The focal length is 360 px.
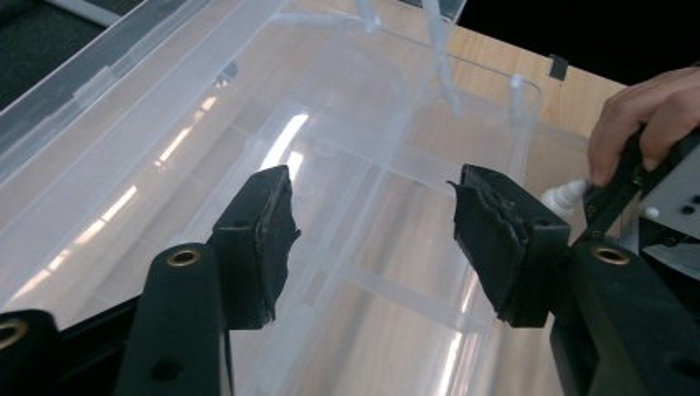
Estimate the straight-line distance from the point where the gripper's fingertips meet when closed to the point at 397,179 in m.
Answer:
0.278

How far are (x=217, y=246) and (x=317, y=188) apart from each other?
29.4cm

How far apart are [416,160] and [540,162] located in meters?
0.146

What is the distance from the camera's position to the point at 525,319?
0.085 meters

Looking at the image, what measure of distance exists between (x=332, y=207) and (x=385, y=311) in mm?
113

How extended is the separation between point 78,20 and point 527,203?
6.026 feet

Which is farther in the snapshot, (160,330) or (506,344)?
(506,344)

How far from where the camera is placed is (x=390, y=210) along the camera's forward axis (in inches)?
14.41

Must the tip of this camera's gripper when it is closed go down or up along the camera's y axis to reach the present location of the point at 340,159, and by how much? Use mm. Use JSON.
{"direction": "up", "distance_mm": 44}

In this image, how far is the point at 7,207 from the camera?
12.71 inches

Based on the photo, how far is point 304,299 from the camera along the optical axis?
315 mm

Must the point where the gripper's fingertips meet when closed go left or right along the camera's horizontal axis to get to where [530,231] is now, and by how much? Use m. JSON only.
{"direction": "right", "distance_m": 0.029}

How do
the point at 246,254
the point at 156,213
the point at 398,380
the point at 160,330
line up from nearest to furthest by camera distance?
the point at 160,330 → the point at 246,254 → the point at 398,380 → the point at 156,213

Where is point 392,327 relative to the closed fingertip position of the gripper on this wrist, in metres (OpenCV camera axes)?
(0.026, 0.110, 0.198)

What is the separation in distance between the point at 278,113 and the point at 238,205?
346mm

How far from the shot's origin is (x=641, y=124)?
22.7 cm

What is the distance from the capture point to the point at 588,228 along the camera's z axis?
27.5cm

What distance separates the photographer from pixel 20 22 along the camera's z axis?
4.413 feet

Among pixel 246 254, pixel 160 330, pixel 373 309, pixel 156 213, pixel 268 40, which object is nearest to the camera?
pixel 160 330

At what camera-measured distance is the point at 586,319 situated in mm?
64

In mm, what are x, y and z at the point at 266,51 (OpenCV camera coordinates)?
(-108, -190, 464)

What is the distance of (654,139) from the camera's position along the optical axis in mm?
211

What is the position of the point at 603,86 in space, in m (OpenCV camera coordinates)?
(0.347, -0.153, 0.487)

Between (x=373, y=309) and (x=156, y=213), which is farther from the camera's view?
(x=156, y=213)

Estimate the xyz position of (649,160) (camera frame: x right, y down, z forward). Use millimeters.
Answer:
(183, -23, 218)

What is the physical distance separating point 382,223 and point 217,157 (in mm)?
187

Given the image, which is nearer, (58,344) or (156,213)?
(58,344)
